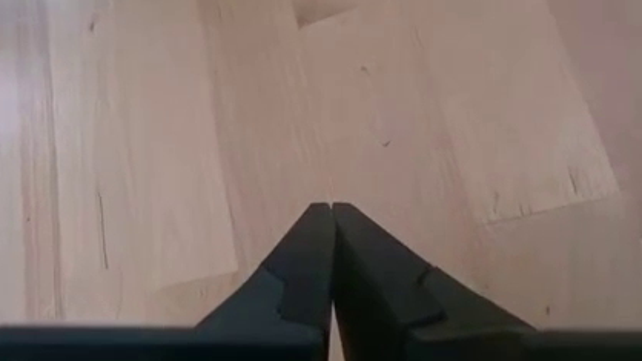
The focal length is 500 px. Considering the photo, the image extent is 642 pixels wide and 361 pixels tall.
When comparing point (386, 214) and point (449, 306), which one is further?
point (386, 214)

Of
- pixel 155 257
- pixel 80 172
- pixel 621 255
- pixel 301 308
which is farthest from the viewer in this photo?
pixel 80 172

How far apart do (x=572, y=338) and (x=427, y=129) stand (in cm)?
15.7

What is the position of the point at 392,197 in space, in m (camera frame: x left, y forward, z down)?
(-0.026, 0.191, 0.006)

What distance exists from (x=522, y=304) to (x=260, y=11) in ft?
0.519

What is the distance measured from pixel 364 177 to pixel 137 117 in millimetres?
115

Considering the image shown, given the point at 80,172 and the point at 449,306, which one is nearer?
the point at 449,306

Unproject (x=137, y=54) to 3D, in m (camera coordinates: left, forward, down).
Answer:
(0.092, 0.239, -0.063)

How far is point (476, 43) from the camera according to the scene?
19.0cm

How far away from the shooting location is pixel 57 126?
24.8 cm

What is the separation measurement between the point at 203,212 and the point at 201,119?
0.139 feet

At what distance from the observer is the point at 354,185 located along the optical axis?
0.196 meters

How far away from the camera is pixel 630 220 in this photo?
0.167 m

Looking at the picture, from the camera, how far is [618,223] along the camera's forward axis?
16.7 cm

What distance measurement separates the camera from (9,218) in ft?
0.813

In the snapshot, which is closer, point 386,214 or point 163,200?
point 386,214

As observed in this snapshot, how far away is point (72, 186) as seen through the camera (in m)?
0.238

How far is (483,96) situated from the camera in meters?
0.187

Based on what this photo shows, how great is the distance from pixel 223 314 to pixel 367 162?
0.139 metres

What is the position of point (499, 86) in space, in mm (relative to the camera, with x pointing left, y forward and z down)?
(-65, 185, -34)

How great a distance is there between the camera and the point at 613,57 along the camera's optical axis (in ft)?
0.576

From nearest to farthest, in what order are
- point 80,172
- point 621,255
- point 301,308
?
point 301,308, point 621,255, point 80,172
